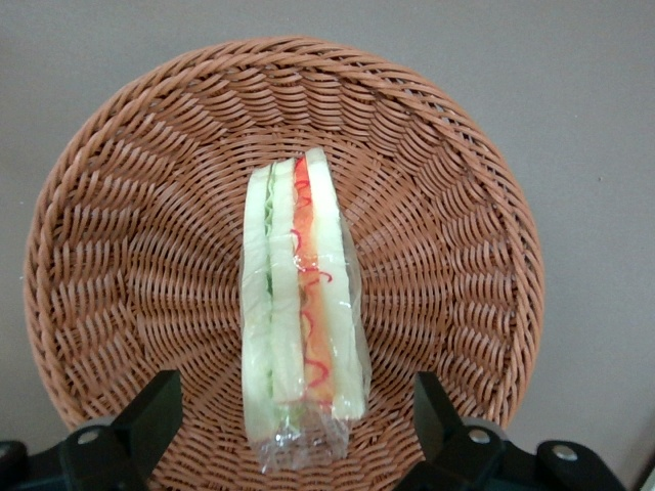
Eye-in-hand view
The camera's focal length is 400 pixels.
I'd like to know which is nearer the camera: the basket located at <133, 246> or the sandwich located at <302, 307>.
the sandwich
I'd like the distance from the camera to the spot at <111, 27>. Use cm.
about 25.6 cm
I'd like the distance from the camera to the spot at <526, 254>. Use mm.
about 214 mm
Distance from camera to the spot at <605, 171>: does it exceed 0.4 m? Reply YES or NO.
NO
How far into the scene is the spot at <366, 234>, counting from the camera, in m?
about 0.254 m
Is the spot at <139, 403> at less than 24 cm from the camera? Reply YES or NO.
YES
